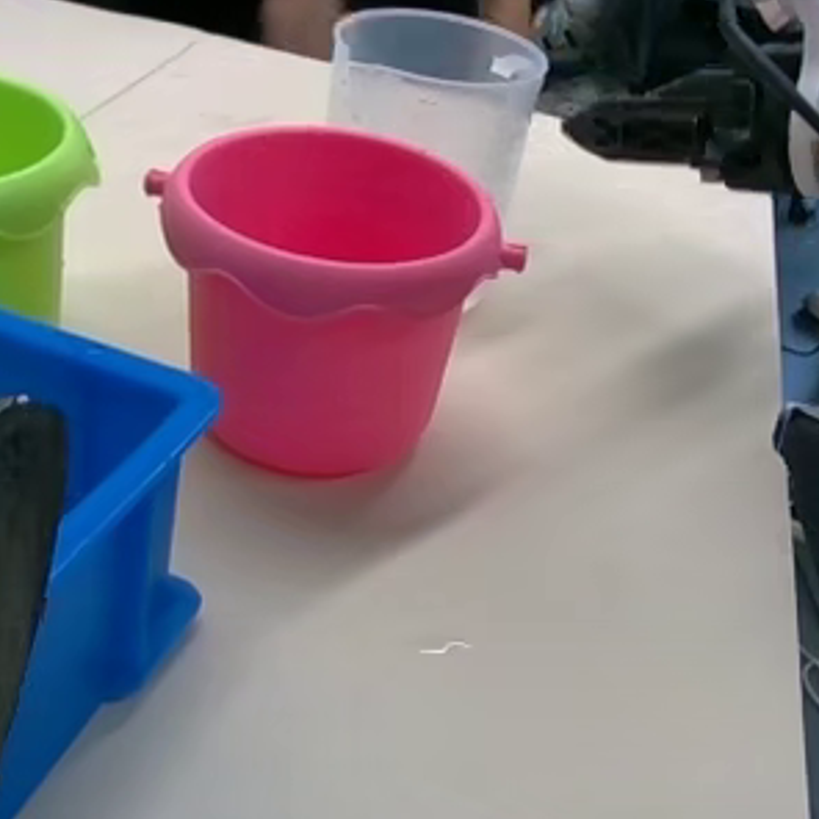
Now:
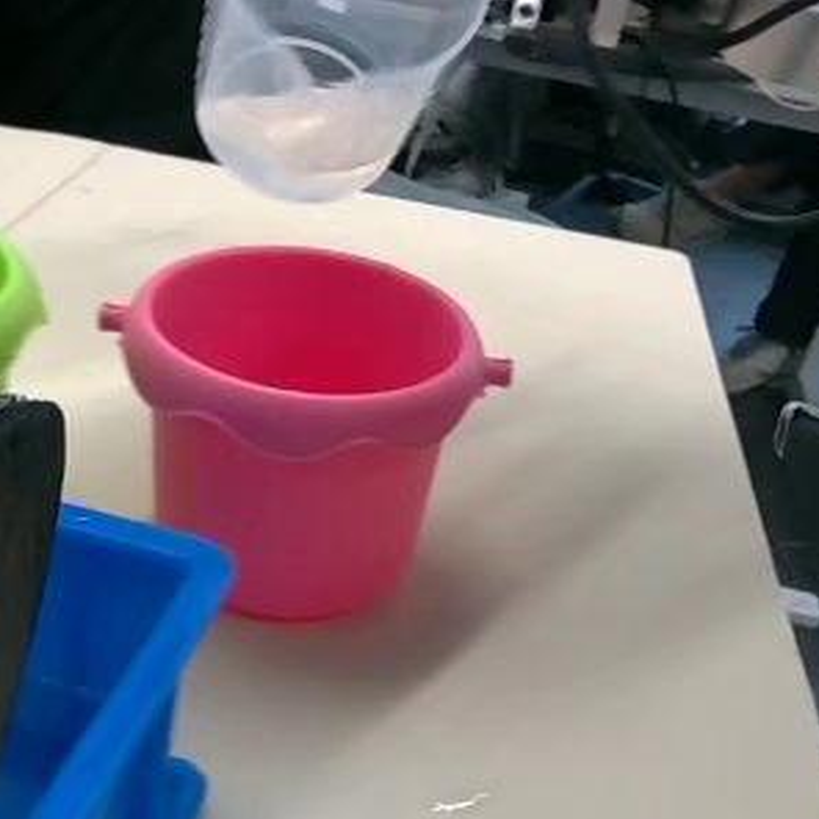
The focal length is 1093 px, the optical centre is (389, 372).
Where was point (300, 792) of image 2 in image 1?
[287, 621]
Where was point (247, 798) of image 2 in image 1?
[238, 620]
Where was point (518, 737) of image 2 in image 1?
[501, 596]
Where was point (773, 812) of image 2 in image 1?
[736, 688]
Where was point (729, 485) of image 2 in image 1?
[760, 391]
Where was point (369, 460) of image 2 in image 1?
[375, 325]
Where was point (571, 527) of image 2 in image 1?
[592, 416]
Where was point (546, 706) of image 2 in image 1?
[534, 573]
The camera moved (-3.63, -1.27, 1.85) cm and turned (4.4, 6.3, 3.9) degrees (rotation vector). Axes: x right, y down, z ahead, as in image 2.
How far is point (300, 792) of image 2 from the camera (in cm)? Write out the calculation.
Same point in image 1: (287, 621)
Lens distortion: small
Corrected for the turn = (287, 621) rotated by (-4.4, -6.3, -3.9) degrees = (181, 727)
Parallax in x = 181 - 300 = -119 px
Pixels from centre = 181 - 389 = -208 px
Depth = (focal length * move right - pixels from centre * move ahead) / parallax = (1093 * (-3.63) - (-208) * 1.85) / (-119) = (-3967.59 - (-384.8)) / (-119) = -3582.79 / (-119) = 30.1 cm
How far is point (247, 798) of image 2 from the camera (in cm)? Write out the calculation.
Same point in image 1: (238, 620)
Lens distortion: small
Corrected for the turn = (238, 620) rotated by (-4.4, -6.3, -3.9) degrees = (130, 731)
Parallax in x = 130 - 247 = -117 px
Pixels from centre = 130 - 389 = -259 px
Depth = (focal length * move right - pixels from centre * move ahead) / parallax = (1093 * (-3.63) - (-259) * 1.85) / (-117) = (-3967.59 - (-479.15)) / (-117) = -3488.44 / (-117) = 29.8 cm
